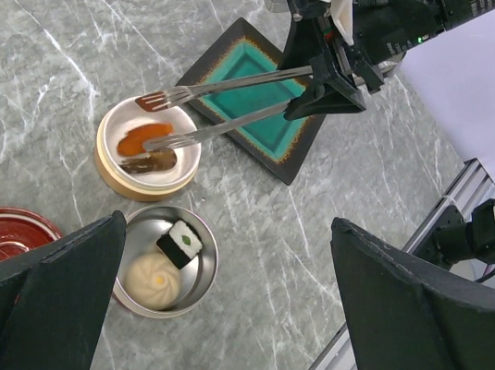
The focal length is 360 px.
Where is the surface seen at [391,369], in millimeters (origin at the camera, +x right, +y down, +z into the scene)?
(36, 46, 91)

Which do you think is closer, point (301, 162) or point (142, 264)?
point (142, 264)

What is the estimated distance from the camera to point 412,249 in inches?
24.61

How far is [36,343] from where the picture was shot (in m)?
0.087

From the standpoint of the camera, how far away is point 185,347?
15.62 inches

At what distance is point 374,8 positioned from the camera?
0.858 feet

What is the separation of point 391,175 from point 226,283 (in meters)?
0.389

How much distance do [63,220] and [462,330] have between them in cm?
39.0

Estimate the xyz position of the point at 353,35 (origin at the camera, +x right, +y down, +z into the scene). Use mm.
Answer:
(77, -110, 265)

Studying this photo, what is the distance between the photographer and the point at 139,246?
15.46 inches

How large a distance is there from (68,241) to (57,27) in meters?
0.435

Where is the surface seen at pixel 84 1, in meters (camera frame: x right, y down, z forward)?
(-0.216, -0.245, 0.470)

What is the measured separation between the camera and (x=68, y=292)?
10.1 centimetres

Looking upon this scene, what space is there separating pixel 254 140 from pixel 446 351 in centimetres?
46.0

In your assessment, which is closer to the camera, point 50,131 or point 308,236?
point 50,131

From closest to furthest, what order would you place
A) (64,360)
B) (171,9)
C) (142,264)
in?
(64,360)
(142,264)
(171,9)

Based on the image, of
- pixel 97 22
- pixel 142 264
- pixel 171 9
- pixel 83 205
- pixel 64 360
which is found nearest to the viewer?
pixel 64 360

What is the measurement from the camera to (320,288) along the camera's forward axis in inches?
20.04

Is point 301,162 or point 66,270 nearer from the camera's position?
point 66,270

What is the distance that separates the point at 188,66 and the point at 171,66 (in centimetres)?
2.9

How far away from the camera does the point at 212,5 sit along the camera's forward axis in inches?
22.89

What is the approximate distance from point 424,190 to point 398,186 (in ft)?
0.243

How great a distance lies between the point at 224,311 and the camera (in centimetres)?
43.1
